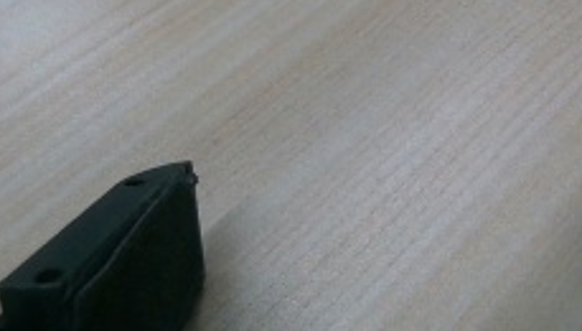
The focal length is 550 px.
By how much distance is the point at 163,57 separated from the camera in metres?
0.135

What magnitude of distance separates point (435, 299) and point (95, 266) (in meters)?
0.061

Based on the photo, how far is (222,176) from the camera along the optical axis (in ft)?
0.387

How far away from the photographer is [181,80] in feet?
0.429

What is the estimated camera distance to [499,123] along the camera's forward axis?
0.115m

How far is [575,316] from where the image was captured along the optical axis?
0.095 m

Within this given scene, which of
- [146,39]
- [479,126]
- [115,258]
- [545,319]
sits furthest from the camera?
[146,39]

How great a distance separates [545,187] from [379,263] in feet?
0.124

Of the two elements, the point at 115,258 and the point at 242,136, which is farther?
the point at 242,136

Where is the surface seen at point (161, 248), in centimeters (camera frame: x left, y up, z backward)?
(1.7, -1.1, -7.8)

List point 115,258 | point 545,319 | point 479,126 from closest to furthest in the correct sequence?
point 115,258
point 545,319
point 479,126

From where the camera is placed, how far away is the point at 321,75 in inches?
5.00

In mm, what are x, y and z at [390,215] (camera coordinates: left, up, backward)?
(-20, -10, -109)

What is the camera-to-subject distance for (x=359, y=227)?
109 mm

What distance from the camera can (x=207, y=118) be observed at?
12.5 centimetres

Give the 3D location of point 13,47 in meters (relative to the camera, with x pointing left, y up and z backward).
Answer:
(0.064, 0.028, -0.141)

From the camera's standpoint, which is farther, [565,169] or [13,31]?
[13,31]

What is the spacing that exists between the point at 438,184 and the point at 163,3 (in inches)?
3.23

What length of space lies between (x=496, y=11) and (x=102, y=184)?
0.099 meters

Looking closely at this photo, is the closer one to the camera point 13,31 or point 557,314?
point 557,314

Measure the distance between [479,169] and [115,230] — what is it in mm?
73

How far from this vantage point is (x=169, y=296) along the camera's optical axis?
0.080 m
